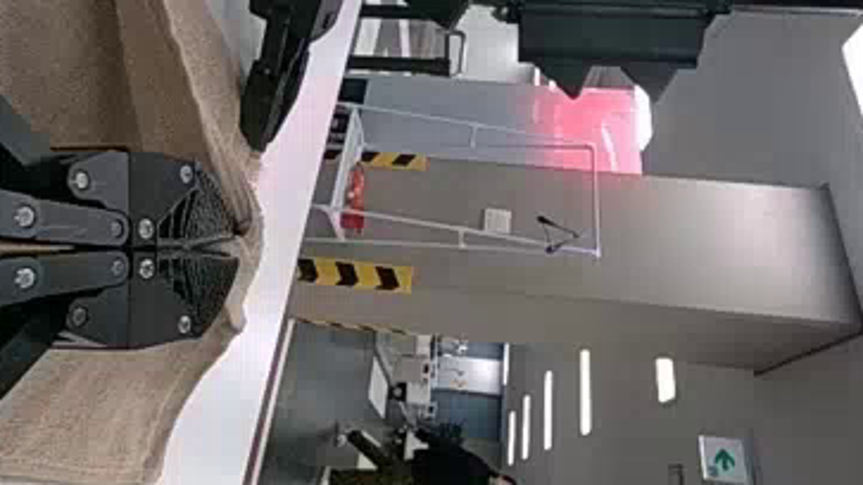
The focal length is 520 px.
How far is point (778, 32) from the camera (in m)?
2.91
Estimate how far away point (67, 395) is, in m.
0.28
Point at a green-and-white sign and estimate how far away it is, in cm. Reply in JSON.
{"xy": [721, 450], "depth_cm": 277.0}
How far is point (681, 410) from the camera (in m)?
3.69
